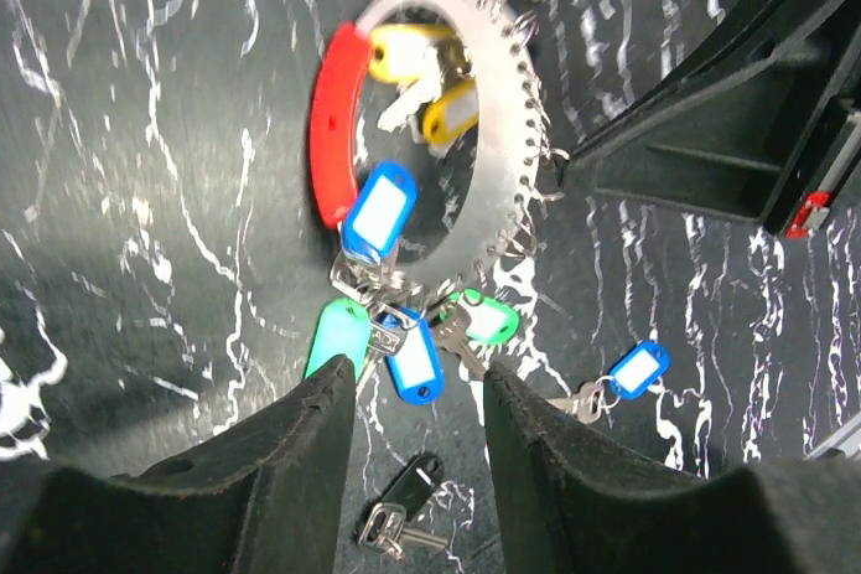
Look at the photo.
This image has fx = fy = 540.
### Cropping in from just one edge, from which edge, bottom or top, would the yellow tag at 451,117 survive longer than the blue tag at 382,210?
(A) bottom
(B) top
A

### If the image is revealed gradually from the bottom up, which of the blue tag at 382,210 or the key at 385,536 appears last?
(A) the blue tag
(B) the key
A

